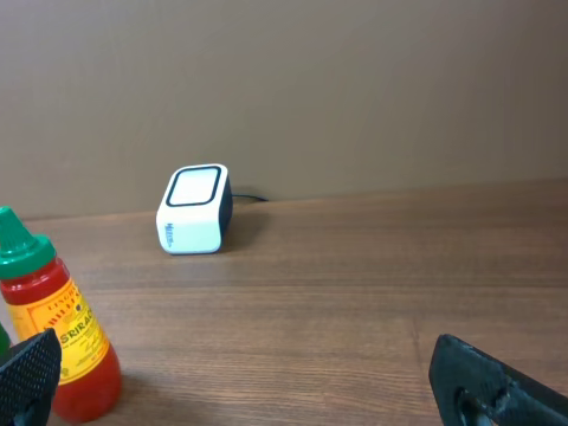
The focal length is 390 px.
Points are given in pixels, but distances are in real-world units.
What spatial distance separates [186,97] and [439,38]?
35.8 centimetres

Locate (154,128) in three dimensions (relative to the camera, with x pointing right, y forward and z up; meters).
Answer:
(-0.210, 0.602, 0.137)

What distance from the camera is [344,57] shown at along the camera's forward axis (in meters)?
0.53

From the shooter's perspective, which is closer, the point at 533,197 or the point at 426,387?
the point at 426,387

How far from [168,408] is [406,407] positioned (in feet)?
0.59

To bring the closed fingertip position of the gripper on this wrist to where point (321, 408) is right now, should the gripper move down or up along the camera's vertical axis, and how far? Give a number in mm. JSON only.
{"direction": "down", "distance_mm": 111}

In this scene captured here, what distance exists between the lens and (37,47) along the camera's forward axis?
0.56 meters

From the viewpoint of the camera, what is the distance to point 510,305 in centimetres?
36.6

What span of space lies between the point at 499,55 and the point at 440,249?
0.889 feet

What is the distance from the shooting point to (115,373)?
0.30 meters

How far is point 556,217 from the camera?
497 mm

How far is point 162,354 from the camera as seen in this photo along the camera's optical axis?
0.35 m

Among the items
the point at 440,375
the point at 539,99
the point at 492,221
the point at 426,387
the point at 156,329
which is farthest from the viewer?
the point at 539,99

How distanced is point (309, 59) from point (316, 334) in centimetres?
37.1

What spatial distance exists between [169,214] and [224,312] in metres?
0.17

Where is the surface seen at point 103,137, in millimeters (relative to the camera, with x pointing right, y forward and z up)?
(-303, 615, 126)

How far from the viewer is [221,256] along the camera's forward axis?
1.648 feet

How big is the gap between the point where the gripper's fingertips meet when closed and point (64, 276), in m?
0.23

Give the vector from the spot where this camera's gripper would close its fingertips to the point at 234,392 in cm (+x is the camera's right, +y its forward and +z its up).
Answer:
(-3.1, 21.5, -11.1)

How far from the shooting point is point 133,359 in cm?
35.2

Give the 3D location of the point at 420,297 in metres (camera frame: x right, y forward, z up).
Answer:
(0.132, 0.390, -0.083)

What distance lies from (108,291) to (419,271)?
0.36m

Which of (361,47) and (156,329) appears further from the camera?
(361,47)

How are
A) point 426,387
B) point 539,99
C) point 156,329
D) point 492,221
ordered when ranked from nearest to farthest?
point 426,387 → point 156,329 → point 492,221 → point 539,99

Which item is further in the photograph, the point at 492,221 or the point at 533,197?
the point at 533,197

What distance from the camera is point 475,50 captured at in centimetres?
52.0

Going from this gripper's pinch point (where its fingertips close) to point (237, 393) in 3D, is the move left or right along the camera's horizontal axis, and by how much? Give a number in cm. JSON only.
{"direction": "left", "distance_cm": 2.9}
